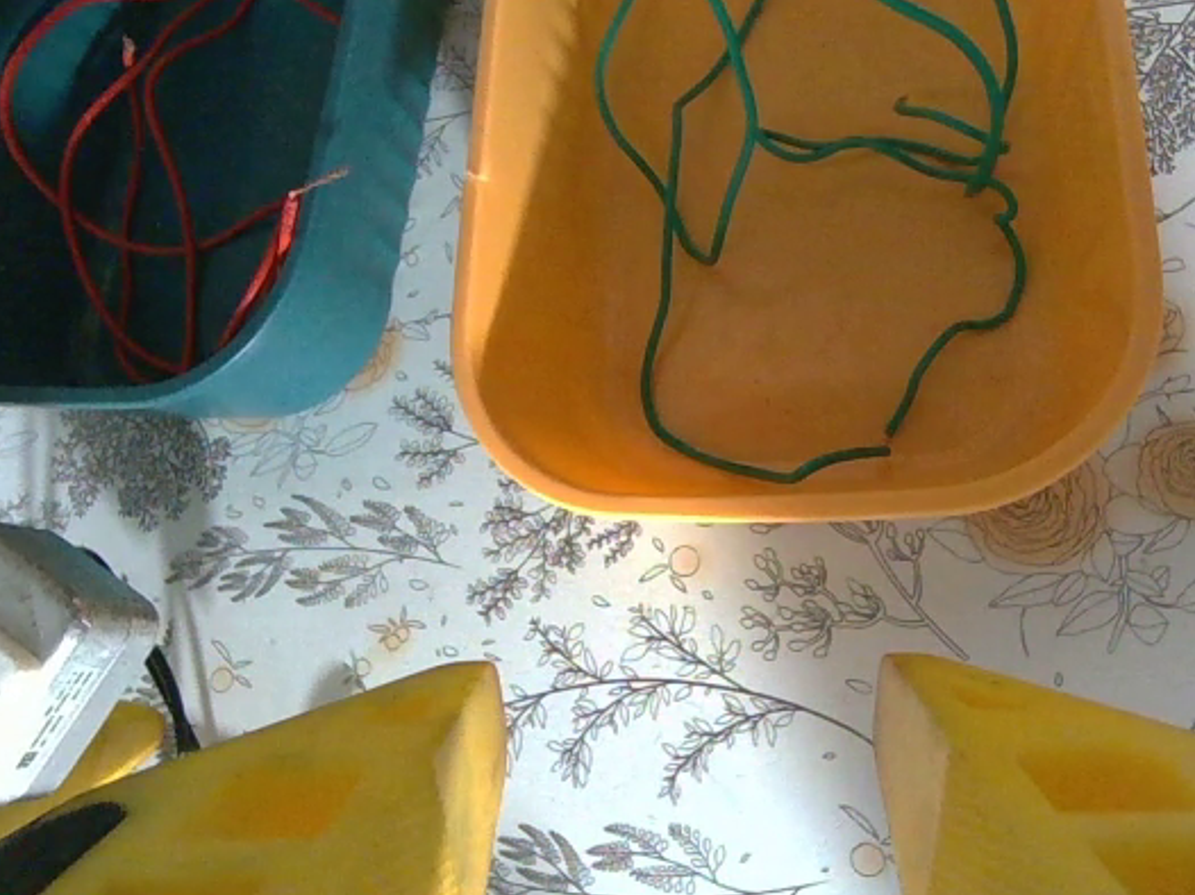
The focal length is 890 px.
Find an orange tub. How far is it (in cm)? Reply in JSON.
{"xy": [796, 341], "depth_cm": 26.4}
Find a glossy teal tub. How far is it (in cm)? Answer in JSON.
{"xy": [291, 105], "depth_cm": 34.8}
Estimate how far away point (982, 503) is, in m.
0.180
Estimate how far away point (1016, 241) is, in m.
0.253
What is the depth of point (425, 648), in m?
0.271
